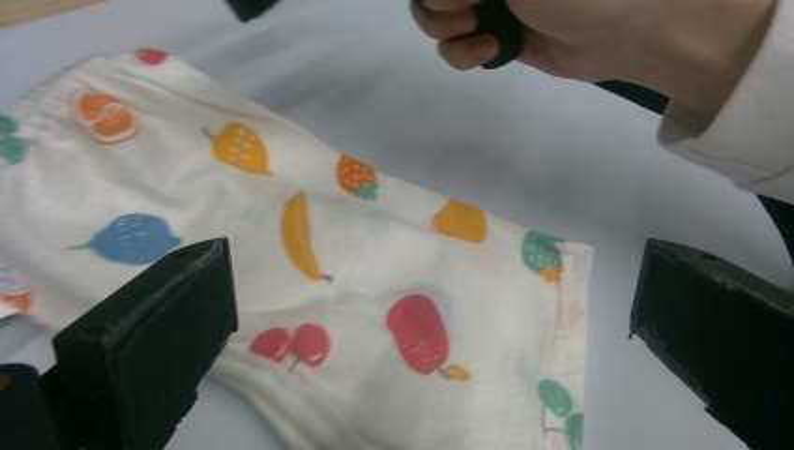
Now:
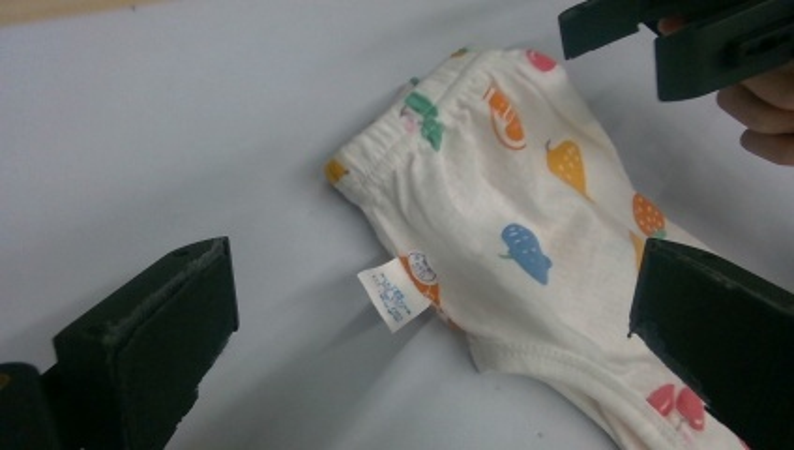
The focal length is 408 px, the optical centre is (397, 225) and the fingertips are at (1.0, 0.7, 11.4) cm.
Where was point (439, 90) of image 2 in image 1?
[25, 107]
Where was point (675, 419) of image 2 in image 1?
[289, 360]
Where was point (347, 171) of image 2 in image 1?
out of view
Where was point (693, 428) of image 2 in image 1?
[310, 365]
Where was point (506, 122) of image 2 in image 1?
[95, 120]
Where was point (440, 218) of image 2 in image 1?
[26, 227]
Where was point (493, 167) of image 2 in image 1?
[105, 166]
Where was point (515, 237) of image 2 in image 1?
[122, 226]
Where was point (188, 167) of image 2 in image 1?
out of view
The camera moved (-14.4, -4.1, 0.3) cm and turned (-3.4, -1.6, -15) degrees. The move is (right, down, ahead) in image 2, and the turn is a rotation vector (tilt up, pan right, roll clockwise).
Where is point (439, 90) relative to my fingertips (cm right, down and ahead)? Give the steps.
Match in image 1: (25, 107)
Lens distortion: small
With the camera's turn undone = (25, 107) rotated by (3.4, 1.6, 15) degrees = (82, -8)
Shift in x = 82 - 439 = -357 px
Pixels from centre = 82 - 397 = -315 px
Depth = (focal length * move right - pixels from centre * move ahead) / shift = (408 * (-14.4) - (-315) * 0.3) / (-357) = (-5875.2 - (-94.5)) / (-357) = -5780.7 / (-357) = 16.2 cm
Right of the camera = (x - centre x) * depth / focal length = (439 - 397) * 16.2 / 408 = 1.7 cm
Down from the camera = (y - centre y) * depth / focal length = (90 - 225) * 16.2 / 408 = -5.4 cm
Offset = (right, down, depth) - fingertips = (1.7, -5.4, 16.2) - (1.0, 0.7, 11.4) = (0.7, -6.1, 4.8) cm
Between the fingers? no
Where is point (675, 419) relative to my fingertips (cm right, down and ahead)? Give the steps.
Match in image 1: (289, 360)
Lens distortion: small
With the camera's turn undone = (289, 360) rotated by (3.4, 1.6, 15) degrees = (275, 303)
Shift in x = 275 - 675 = -400 px
Pixels from centre = 275 - 397 = -122 px
Depth = (focal length * move right - pixels from centre * move ahead) / shift = (408 * (-14.4) - (-122) * 0.3) / (-400) = (-5875.2 - (-36.6)) / (-400) = -5838.6 / (-400) = 14.6 cm
Right of the camera: about 10.1 cm
Down from the camera: about 7.0 cm
Offset = (right, down, depth) - fingertips = (10.1, 7.0, 14.6) - (1.0, 0.7, 11.4) = (9.1, 6.3, 3.2) cm
Between the fingers? no
